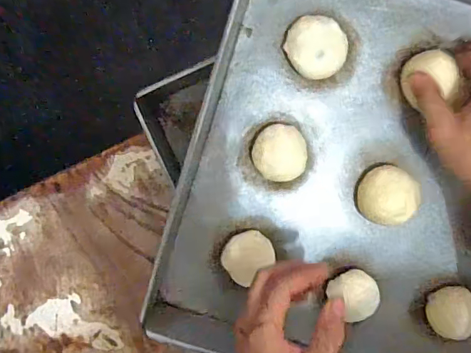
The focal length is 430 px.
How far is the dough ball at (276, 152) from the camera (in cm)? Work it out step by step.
Edge pixels: (280, 122), (280, 182)
Physical size ~ 6.2 cm
Size in pixels = 182 - 122 = 60 px
Depth = focal length * physical size / size in pixels = 430 * 6.2 / 60 = 44.4 cm
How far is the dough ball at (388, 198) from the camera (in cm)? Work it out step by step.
Edge pixels: (355, 194), (421, 194)
Physical size ~ 6.9 cm
Size in pixels = 421 - 355 = 66 px
Depth = focal length * physical size / size in pixels = 430 * 6.9 / 66 = 45.0 cm
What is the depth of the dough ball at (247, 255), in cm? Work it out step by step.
Edge pixels: (228, 274), (268, 238)
Physical size ~ 5.7 cm
Size in pixels = sqrt((268 - 228)**2 + (274 - 238)**2) = 54 px
Depth = focal length * physical size / size in pixels = 430 * 5.7 / 54 = 45.4 cm
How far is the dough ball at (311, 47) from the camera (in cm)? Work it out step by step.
Edge pixels: (282, 47), (348, 47)
Physical size ~ 6.6 cm
Size in pixels = 348 - 282 = 66 px
Depth = focal length * physical size / size in pixels = 430 * 6.6 / 66 = 43.0 cm
